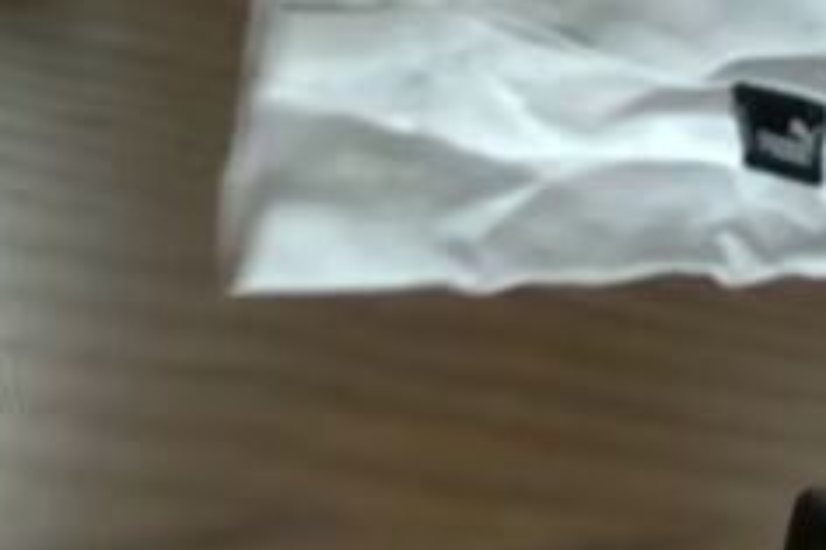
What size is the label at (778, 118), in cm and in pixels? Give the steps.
Real span ≈ 1.4 cm
Endpoints: (775, 175), (781, 87)
Apparent span = √((781 − 775)² + (175 − 87)²) = 88 px
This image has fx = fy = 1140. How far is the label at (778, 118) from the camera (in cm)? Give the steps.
Distance from the camera = focal length × real span / apparent span = 1140 × 1.4 / 88 = 18.1 cm
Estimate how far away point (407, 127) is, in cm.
15.2
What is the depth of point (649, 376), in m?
0.189
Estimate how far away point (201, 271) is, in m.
0.155
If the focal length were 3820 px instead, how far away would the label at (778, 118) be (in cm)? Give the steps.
Distance from the camera = focal length × real span / apparent span = 3820 × 1.4 / 88 = 60.8 cm
